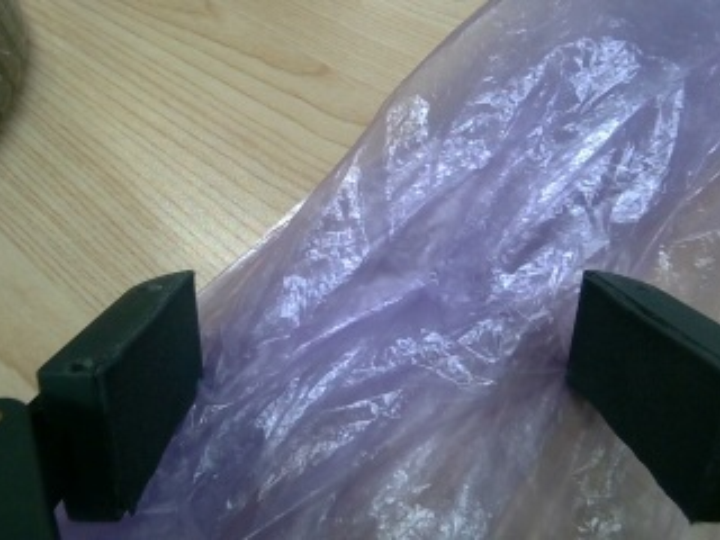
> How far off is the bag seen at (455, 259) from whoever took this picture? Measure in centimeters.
roughly 11 cm
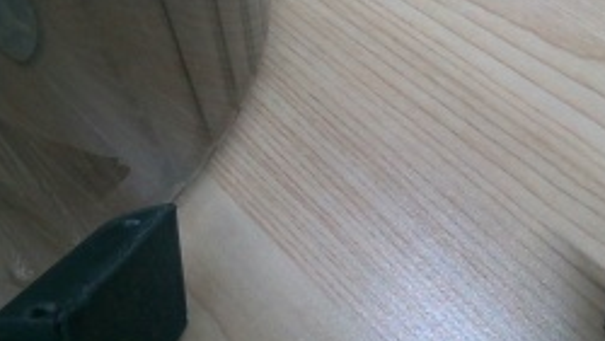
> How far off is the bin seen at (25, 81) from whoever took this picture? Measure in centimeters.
roughly 8 cm
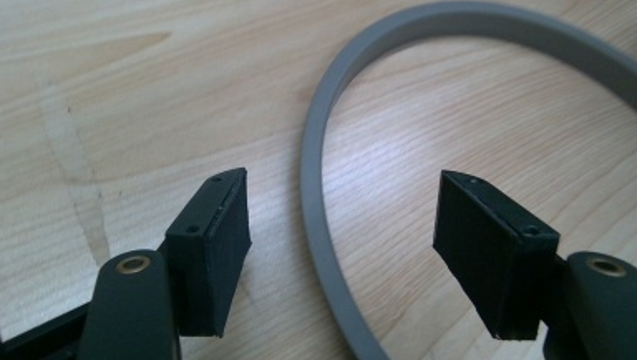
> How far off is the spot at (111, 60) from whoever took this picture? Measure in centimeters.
roughly 14 cm
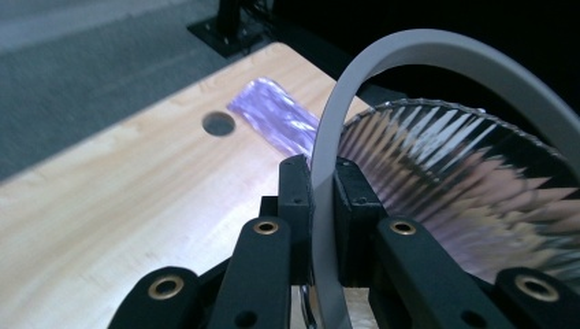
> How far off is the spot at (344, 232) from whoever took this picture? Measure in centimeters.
roughly 8 cm
